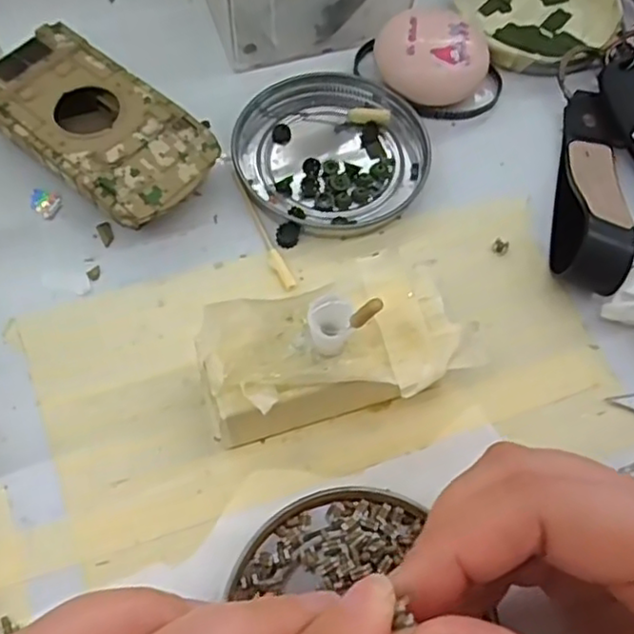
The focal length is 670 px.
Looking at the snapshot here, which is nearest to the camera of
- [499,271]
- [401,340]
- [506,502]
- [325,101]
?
[506,502]

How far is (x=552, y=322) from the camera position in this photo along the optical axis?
0.830 feet

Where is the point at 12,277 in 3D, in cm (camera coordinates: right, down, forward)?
(-11.4, -1.5, 25.0)

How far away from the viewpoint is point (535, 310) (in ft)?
0.838

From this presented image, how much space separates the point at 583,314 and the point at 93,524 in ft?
0.618

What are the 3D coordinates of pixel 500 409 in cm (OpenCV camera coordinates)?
(6.5, 3.3, 23.6)

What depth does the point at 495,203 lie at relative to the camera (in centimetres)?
27.8

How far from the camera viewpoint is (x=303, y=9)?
11.74 inches

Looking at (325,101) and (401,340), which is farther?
(325,101)

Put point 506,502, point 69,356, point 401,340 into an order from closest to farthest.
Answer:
1. point 506,502
2. point 401,340
3. point 69,356

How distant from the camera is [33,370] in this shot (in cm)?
23.5

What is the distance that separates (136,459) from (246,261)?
83 millimetres

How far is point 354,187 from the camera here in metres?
0.273

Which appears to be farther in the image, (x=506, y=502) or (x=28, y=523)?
(x=28, y=523)

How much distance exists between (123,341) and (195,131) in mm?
85

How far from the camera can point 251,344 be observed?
205mm

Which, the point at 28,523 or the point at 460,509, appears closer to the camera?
the point at 460,509

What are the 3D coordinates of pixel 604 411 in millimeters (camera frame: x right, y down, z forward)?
(102, 33, 236)

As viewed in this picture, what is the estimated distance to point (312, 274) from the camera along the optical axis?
0.256 meters

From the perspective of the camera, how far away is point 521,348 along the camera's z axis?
0.247 metres

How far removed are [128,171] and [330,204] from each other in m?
0.079

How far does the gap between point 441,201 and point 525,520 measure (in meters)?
0.160

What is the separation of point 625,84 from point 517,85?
0.046m
